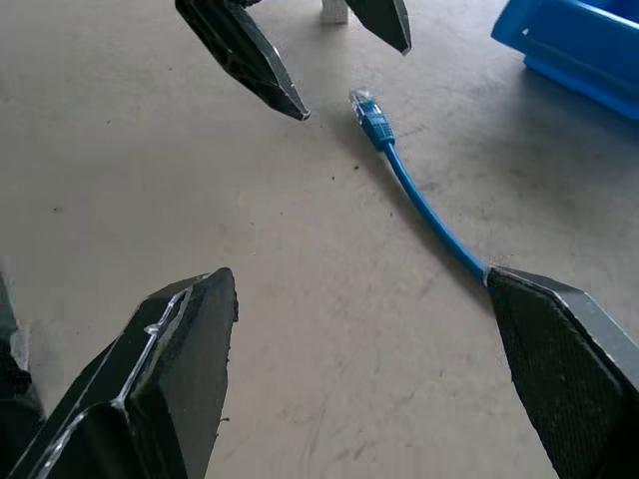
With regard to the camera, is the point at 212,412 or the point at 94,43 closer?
the point at 212,412

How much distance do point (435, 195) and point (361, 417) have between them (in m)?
0.106

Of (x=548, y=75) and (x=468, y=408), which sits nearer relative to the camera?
(x=468, y=408)

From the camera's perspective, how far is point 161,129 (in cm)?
22.0

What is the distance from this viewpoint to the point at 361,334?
15.4 centimetres

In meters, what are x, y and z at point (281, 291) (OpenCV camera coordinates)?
(-0.014, 0.022, 0.166)

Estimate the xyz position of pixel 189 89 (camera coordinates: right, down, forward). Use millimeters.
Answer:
(-75, -91, 237)

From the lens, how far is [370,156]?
0.665 feet

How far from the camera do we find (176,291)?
0.261 ft

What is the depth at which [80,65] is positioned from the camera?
0.257 meters

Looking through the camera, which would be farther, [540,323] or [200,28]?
[200,28]

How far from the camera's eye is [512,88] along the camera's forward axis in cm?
22.1

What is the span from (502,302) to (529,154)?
0.447ft

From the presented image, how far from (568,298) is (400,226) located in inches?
4.30

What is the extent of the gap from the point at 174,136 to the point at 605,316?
20.9 centimetres

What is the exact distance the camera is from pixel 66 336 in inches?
6.32

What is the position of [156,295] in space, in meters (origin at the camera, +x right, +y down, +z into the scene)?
(-0.031, 0.011, 0.078)

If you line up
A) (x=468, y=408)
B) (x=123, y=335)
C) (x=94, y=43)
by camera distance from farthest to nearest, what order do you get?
(x=94, y=43) → (x=468, y=408) → (x=123, y=335)

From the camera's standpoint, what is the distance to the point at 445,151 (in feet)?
0.660

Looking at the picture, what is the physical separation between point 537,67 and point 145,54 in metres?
0.242

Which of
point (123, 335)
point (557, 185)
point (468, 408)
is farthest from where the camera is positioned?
point (557, 185)

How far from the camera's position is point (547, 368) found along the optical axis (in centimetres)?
7.4

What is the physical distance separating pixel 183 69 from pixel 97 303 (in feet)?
0.516
